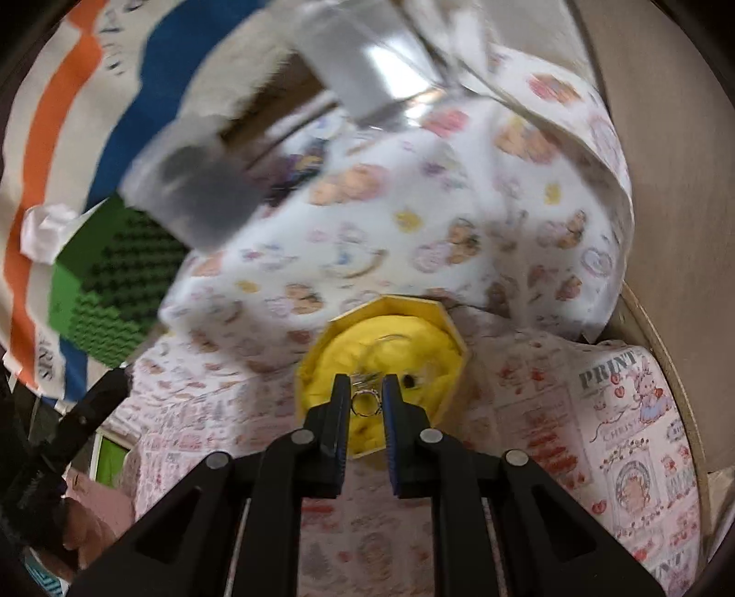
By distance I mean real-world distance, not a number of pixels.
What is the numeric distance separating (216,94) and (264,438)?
316 millimetres

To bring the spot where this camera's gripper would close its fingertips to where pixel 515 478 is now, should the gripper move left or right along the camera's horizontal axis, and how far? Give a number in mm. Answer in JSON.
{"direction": "right", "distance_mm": 38}

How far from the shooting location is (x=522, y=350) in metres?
0.175

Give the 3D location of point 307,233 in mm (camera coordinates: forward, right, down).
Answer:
(167, -36, -47)

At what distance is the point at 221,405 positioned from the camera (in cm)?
32.0

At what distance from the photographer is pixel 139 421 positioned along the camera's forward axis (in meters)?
0.489

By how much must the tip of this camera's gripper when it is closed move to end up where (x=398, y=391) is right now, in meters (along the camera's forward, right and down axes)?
(-0.026, 0.012, -0.005)

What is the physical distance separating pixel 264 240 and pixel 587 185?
0.755ft

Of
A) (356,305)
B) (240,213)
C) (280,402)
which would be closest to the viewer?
(240,213)

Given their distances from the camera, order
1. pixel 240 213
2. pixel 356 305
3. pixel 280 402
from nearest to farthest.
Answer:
pixel 240 213 → pixel 356 305 → pixel 280 402

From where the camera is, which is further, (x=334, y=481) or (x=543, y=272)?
(x=543, y=272)

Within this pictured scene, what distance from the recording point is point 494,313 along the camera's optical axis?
22.3cm

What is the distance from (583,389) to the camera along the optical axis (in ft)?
0.454

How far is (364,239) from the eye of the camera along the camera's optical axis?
17.0 centimetres

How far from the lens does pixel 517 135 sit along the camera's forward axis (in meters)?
0.117

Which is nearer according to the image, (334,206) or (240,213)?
(334,206)

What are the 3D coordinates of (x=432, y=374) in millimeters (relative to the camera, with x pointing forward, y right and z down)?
(178, 44, 42)

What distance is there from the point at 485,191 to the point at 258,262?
0.151 m

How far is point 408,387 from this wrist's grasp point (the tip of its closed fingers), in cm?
7.3

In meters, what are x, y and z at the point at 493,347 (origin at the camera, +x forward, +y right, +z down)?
(0.191, 0.095, 0.028)

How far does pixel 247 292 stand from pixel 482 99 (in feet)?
0.695

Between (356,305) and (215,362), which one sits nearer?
(356,305)

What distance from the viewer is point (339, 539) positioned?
15.0 centimetres

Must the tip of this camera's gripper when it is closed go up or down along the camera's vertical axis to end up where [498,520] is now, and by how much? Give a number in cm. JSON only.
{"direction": "down", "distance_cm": 2.1}

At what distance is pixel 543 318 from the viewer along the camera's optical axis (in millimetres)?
244

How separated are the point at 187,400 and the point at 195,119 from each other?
0.402 meters

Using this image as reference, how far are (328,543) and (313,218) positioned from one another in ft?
0.740
